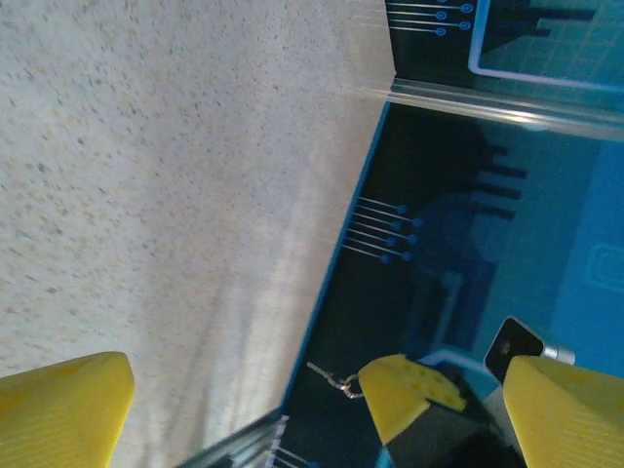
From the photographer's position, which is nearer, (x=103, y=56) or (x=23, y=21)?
(x=23, y=21)

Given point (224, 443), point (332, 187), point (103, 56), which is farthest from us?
point (332, 187)

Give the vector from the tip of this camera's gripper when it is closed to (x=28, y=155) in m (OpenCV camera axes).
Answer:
(-0.146, -0.074, 0.099)

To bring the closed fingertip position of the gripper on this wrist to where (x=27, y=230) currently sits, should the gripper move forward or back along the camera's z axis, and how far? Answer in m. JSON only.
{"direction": "forward", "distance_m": 0.110}

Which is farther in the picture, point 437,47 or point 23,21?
point 437,47

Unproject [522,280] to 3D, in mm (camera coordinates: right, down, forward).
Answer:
(392, 87, 703)

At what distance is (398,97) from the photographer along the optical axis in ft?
2.74

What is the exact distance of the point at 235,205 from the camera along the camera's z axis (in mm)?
382

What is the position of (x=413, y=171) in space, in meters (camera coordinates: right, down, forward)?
(0.218, -0.133, 0.810)

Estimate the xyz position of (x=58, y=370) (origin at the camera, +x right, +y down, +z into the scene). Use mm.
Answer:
(-54, 29, 80)

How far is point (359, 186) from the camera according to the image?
80.8 centimetres

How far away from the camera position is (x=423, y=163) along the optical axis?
80.7 cm

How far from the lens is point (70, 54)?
19.7 cm

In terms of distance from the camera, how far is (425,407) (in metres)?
0.21

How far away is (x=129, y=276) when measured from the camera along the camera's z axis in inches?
10.97

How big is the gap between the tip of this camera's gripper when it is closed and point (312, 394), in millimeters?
724

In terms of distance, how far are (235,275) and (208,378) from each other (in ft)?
0.41

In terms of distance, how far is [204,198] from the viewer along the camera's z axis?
0.33 m

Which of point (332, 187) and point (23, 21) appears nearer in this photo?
point (23, 21)

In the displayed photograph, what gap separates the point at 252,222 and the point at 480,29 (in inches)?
20.27

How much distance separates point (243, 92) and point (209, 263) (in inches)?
6.43

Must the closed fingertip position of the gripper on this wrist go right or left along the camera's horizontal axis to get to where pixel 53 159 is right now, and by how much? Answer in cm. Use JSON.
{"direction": "left", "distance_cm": 14.2}

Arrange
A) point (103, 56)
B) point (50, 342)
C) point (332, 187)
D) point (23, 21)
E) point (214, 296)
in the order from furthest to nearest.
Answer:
point (332, 187), point (214, 296), point (50, 342), point (103, 56), point (23, 21)

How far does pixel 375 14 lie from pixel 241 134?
0.38 metres

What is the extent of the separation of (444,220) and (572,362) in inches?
22.50

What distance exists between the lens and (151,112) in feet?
0.83

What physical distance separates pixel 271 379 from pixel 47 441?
1.978 ft
